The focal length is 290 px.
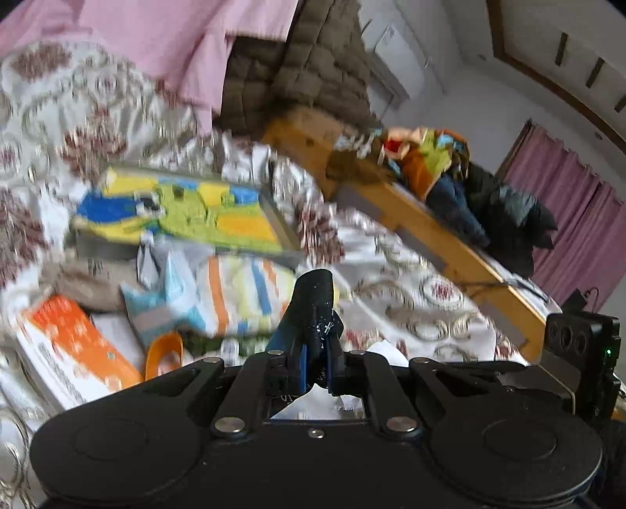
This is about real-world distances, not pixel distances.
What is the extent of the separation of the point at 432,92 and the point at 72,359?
312.5 centimetres

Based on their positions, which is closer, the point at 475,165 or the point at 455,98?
the point at 475,165

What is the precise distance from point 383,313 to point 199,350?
0.33 meters

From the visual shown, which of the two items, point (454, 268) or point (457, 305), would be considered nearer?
point (457, 305)

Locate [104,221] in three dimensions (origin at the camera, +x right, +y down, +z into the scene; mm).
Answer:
(-316, -73, 349)

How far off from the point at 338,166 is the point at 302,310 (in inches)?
23.99

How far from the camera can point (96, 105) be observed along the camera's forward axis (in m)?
0.40

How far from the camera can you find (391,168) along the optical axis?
646 mm

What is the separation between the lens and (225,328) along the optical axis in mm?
254

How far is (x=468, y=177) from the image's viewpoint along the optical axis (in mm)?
753

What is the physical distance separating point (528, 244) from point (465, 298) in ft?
0.85

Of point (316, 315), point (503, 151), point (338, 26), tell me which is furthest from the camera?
point (503, 151)

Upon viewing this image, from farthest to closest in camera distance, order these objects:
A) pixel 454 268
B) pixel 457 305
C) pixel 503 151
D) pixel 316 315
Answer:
1. pixel 503 151
2. pixel 454 268
3. pixel 457 305
4. pixel 316 315

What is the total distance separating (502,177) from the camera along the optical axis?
7.547 ft

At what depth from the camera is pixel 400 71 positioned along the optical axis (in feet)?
5.16

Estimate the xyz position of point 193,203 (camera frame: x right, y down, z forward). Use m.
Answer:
(-0.232, -0.124, 0.506)

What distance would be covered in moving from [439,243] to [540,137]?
2.63 metres

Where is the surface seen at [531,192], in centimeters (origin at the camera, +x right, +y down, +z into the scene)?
(199.6, -72.2, 211.9)

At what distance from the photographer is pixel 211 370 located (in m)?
0.09

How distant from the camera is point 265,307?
0.910 feet

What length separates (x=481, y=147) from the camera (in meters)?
2.38

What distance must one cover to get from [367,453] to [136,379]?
210 mm

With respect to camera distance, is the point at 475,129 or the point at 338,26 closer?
the point at 338,26
